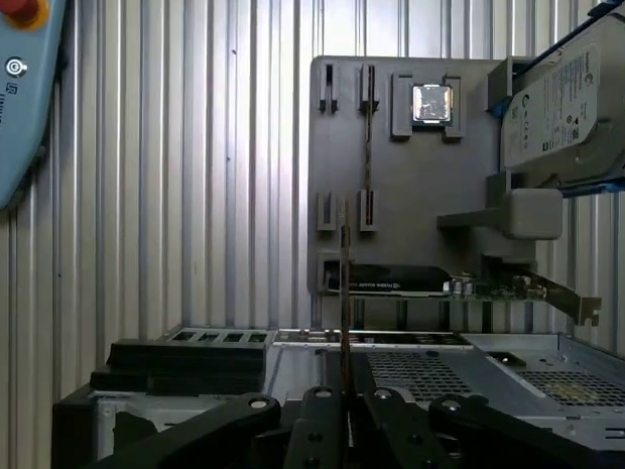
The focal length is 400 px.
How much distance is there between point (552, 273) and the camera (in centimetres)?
36.4

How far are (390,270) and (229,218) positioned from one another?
15.3 cm

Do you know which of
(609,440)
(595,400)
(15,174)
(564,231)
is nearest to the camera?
(609,440)

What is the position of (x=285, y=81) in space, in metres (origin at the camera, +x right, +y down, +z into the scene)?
(-0.024, -0.140, 0.365)

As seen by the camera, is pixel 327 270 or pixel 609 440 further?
pixel 327 270

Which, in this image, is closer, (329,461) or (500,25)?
(329,461)

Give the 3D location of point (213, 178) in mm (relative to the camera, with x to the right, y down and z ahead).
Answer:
(-90, -51, 364)

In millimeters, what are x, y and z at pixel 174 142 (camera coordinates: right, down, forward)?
(-125, -83, 364)

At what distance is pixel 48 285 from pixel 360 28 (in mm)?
369

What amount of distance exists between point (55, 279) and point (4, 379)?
4.06 inches

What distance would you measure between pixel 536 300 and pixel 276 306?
0.210 m

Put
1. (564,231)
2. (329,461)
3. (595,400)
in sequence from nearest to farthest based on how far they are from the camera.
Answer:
(329,461)
(595,400)
(564,231)

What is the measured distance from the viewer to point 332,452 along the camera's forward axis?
0.081 metres

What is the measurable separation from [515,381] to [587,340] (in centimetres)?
18.4

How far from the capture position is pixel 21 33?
33.1 cm

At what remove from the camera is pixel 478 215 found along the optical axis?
26.8 cm

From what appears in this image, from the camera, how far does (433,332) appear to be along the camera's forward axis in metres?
0.363

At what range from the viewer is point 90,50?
36.4 centimetres

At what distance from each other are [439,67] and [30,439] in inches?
19.75

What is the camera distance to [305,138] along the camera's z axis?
36.3 centimetres

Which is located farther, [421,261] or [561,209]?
[421,261]

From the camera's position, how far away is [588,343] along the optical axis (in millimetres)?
324

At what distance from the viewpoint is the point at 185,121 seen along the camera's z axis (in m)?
0.364
